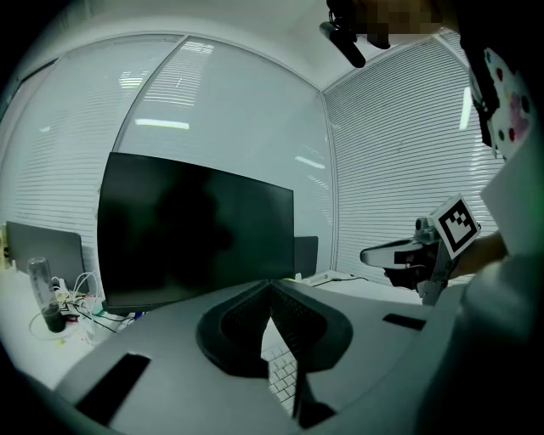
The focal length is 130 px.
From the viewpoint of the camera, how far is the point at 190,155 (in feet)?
1.495

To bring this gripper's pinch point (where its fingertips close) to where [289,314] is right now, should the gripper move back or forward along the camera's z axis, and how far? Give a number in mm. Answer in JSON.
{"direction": "back", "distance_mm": 32}

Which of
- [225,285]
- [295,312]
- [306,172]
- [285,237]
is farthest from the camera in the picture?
[306,172]

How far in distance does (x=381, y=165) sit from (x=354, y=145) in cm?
26.6

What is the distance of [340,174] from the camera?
873 mm

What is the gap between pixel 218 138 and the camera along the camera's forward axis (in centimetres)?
50.7

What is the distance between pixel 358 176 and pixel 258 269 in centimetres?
85.4

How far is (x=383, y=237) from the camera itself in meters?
0.594

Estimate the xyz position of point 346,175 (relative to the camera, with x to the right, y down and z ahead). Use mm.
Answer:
(548, -304, 832)

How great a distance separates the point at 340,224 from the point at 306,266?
406 mm

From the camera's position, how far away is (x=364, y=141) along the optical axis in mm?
701

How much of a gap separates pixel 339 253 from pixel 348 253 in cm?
7.4

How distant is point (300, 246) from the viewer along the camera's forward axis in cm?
68.3

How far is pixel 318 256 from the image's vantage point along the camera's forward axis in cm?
81.5

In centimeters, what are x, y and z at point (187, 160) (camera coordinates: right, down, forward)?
(-34.7, -23.7, 45.2)

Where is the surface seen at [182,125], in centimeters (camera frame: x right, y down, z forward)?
(-38.9, -40.4, 42.3)

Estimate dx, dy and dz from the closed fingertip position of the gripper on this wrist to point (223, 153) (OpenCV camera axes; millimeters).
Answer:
(-219, -341, 413)

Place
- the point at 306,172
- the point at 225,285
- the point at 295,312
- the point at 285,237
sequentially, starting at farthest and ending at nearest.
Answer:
the point at 306,172 → the point at 285,237 → the point at 225,285 → the point at 295,312

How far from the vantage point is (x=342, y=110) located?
32.30 inches

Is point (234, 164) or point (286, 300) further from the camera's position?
point (234, 164)

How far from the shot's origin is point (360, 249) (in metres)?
0.710

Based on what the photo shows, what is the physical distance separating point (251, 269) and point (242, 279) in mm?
44

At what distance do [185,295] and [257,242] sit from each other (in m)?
0.269

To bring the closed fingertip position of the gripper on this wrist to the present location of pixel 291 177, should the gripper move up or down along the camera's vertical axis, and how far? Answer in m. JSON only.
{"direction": "up", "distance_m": 0.272}

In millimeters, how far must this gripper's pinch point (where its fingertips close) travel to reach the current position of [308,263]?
677

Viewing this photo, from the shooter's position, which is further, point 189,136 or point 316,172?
point 316,172

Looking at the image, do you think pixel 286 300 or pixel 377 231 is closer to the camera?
pixel 286 300
